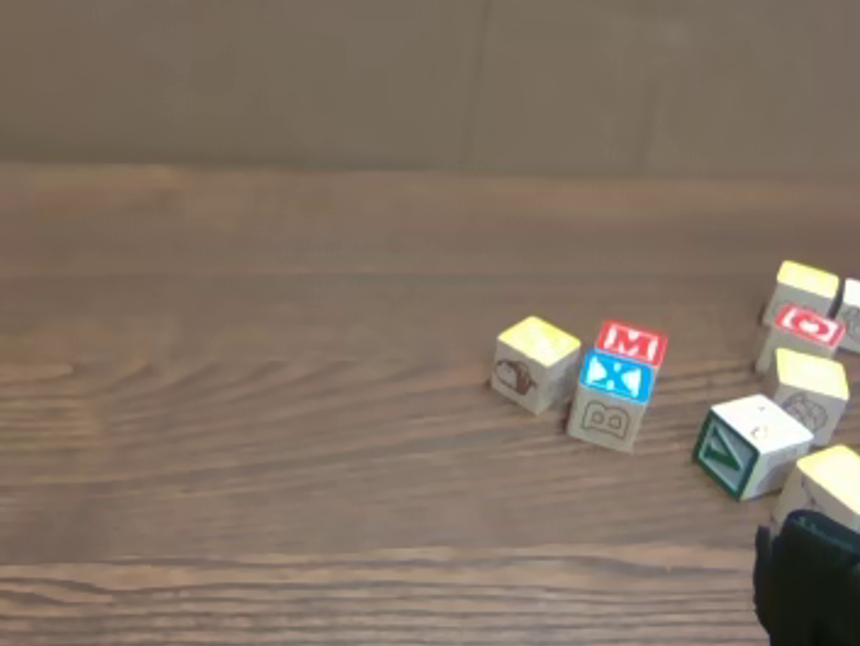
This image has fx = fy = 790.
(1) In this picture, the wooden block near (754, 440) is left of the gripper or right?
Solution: Pretty sure it's right.
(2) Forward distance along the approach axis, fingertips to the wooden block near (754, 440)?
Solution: That'd be 192mm.
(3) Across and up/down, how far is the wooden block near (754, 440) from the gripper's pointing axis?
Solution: Go 168mm to the right and 133mm down.
